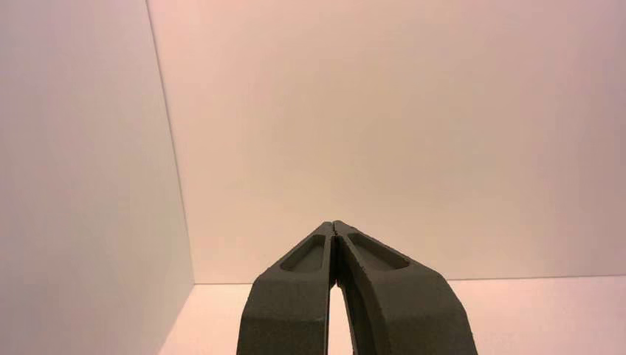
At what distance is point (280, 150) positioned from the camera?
1.688ft

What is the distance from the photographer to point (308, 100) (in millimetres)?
486

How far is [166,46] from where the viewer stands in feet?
1.515

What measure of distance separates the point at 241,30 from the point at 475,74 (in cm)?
34.6

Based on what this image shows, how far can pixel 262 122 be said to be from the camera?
0.499 meters

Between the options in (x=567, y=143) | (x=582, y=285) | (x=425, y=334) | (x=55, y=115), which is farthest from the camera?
(x=582, y=285)

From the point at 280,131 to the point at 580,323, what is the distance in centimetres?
56.4

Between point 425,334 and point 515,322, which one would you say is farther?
point 515,322

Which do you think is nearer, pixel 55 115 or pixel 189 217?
pixel 55 115

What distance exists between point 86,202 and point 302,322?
0.355 metres

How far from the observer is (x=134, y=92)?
1.369ft

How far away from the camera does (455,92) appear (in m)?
0.478

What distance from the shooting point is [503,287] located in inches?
22.86

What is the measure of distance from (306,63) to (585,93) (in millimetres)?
419

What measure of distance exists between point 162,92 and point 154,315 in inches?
13.08

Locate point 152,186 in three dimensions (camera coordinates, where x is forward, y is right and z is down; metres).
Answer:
(0.459, -0.230, 0.008)

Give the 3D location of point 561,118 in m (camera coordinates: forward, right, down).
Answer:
(0.488, 0.384, -0.095)

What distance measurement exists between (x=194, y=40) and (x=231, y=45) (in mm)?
53

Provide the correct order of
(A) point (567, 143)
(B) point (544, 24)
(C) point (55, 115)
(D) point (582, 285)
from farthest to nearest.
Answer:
(D) point (582, 285), (A) point (567, 143), (B) point (544, 24), (C) point (55, 115)

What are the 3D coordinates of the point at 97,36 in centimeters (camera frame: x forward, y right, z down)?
(34.9, -23.8, -15.9)

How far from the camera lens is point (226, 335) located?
501 millimetres

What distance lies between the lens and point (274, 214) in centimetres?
55.6
